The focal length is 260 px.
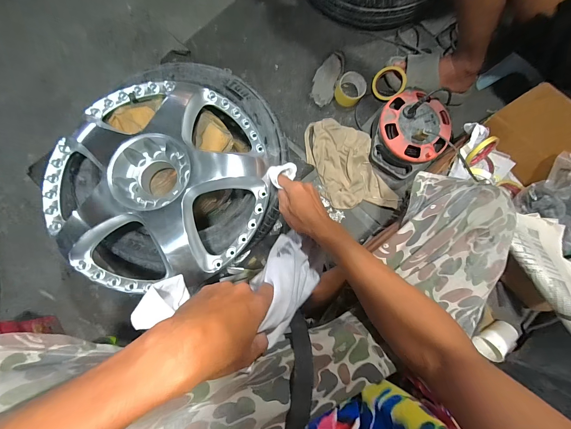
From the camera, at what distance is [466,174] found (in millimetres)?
606

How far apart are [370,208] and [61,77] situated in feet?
3.375

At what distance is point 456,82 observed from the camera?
2.517 ft

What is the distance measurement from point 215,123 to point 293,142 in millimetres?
290

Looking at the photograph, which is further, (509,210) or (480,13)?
(480,13)

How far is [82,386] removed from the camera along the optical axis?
0.183 meters

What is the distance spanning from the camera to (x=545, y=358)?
0.591m

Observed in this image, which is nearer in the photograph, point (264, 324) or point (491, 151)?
point (264, 324)

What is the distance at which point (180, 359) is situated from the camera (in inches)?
7.41

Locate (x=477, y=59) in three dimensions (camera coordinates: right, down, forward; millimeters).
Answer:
(516, -417, 691)

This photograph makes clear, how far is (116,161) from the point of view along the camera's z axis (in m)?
0.490

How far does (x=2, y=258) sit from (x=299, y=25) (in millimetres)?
1111

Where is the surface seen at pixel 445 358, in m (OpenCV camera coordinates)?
(0.180, 0.162, 0.289)

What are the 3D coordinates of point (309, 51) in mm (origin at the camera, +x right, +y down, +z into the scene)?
(77, -527, 830)

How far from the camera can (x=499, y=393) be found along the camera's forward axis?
8.80 inches

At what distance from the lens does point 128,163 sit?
1.681ft

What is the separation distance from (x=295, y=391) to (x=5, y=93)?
1196 mm

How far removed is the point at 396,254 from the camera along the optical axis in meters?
0.422

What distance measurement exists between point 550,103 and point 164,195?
887 millimetres

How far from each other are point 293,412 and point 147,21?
109.4 centimetres

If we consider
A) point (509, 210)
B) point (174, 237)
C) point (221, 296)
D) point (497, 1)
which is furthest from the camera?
point (497, 1)

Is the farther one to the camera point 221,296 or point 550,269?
point 550,269

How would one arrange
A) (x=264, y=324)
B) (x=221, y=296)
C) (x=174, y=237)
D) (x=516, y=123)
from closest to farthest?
(x=221, y=296), (x=264, y=324), (x=174, y=237), (x=516, y=123)
